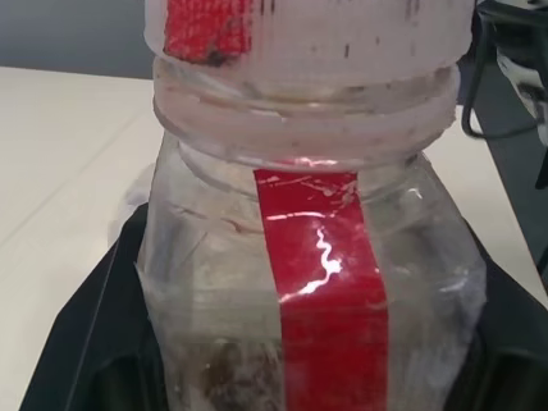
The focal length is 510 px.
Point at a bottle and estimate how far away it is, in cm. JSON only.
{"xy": [293, 181], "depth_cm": 6.0}
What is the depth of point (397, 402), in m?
0.060
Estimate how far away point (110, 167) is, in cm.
49.4
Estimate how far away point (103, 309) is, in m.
0.064
